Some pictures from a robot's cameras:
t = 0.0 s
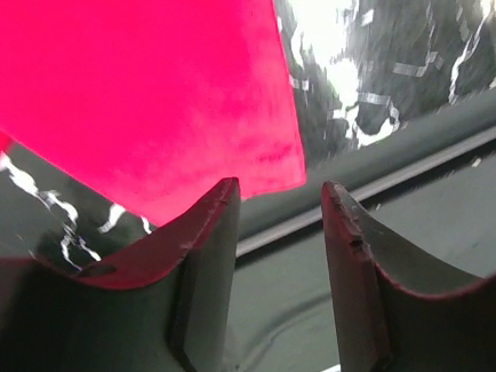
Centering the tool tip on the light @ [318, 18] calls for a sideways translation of 0.016 m to the right.
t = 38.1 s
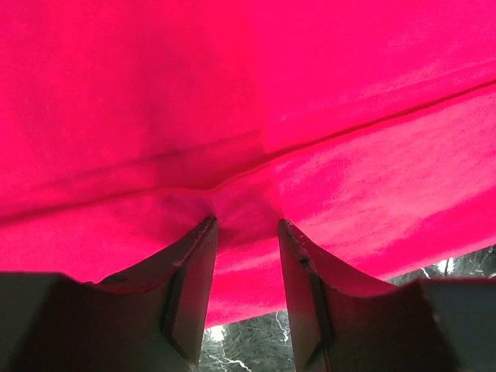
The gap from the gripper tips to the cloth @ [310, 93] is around 0.069 m.
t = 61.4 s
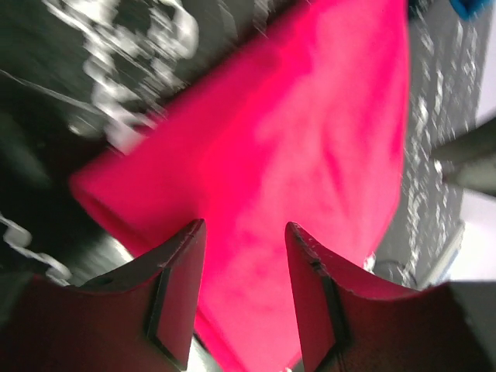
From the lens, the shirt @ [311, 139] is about 0.194 m away.
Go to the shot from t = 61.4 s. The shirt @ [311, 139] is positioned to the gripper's right.
